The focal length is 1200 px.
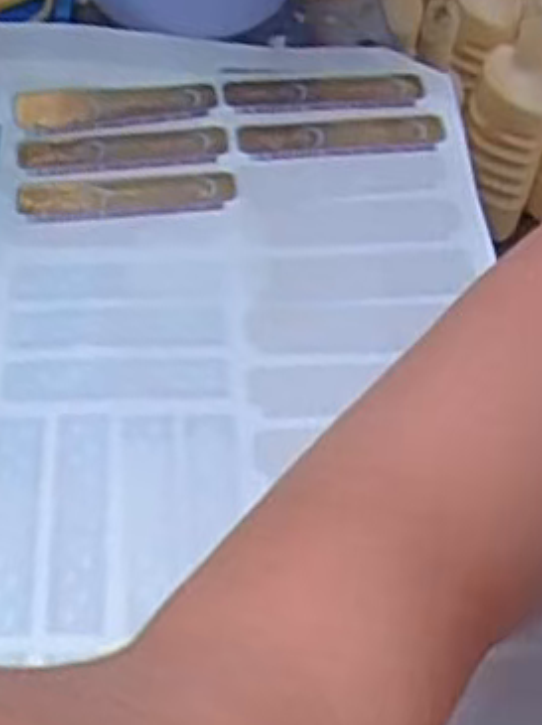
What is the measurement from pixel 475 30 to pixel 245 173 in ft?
2.433

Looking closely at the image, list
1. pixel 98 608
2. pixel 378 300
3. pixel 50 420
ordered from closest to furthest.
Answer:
pixel 98 608, pixel 50 420, pixel 378 300

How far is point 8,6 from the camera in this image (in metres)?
0.567

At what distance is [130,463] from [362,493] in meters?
0.182

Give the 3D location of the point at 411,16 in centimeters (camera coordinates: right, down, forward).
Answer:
(14.6, -35.8, 124.0)

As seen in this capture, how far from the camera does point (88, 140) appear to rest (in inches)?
20.82

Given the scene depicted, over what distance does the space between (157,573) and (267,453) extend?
2.42 inches

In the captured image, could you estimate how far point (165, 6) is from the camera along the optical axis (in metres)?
0.565

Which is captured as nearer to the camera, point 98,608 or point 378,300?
point 98,608

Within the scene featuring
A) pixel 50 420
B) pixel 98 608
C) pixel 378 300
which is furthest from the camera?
pixel 378 300

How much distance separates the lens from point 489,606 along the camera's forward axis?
263 mm

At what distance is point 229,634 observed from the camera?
8.99 inches

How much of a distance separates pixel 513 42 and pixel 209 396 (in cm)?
86.7

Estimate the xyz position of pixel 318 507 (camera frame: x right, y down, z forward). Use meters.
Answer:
(0.010, 0.031, 0.263)

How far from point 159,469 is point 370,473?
0.171 meters

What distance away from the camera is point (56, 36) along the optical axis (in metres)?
0.541

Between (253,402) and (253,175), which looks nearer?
(253,402)

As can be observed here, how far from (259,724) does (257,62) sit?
0.413 m

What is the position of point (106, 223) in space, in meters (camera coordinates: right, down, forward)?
(-0.070, -0.059, 0.504)

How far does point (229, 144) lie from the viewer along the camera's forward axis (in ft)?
1.752

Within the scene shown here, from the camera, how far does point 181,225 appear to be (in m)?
0.504

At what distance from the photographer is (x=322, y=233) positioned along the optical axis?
0.505 m
